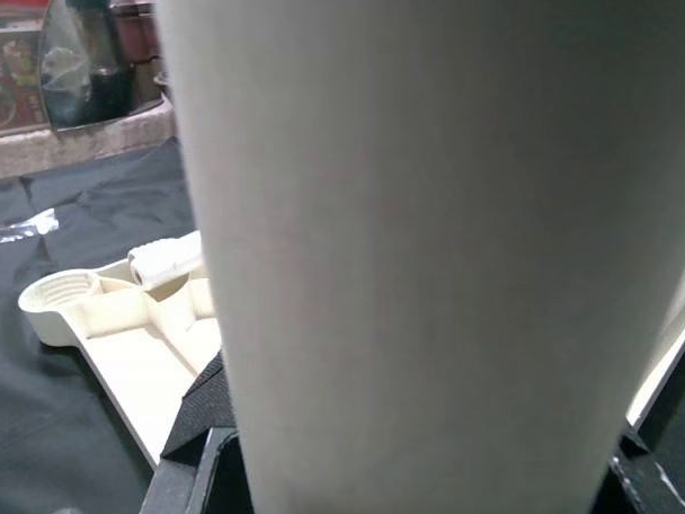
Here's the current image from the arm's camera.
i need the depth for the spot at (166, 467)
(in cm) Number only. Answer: 6.5
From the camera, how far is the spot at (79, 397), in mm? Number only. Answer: 292
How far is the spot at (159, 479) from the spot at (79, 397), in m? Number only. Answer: 0.276
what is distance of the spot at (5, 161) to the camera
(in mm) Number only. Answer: 890
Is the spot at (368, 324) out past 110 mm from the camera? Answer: No.
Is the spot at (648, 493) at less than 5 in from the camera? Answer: Yes.
